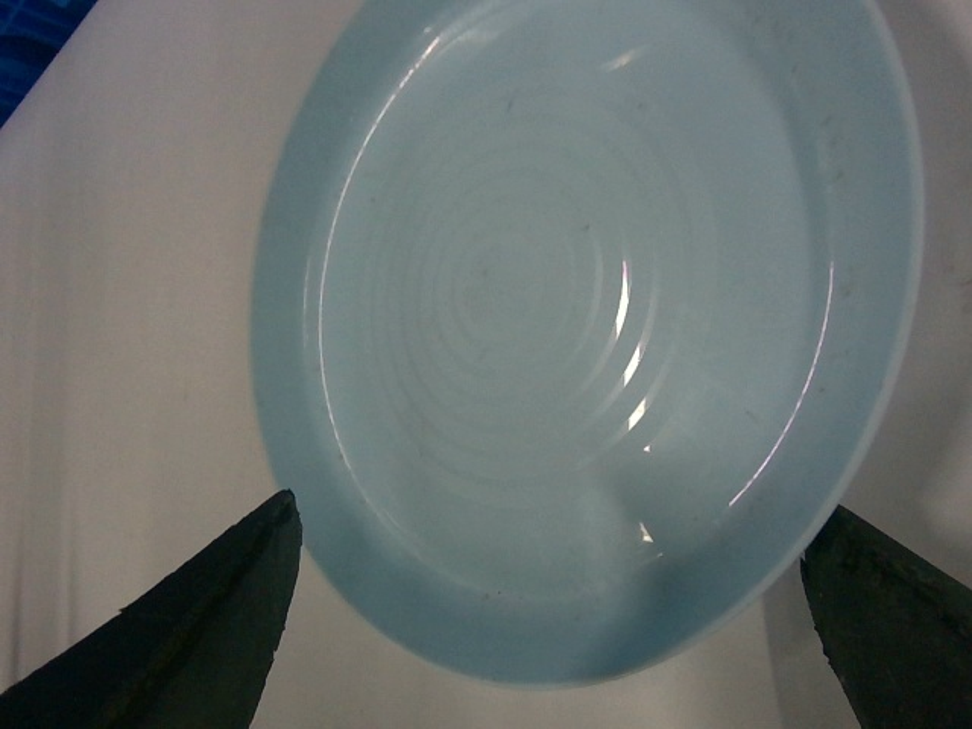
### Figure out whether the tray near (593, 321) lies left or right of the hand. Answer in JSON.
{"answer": "right"}

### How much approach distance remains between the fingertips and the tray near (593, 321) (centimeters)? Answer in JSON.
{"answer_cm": 5.3}

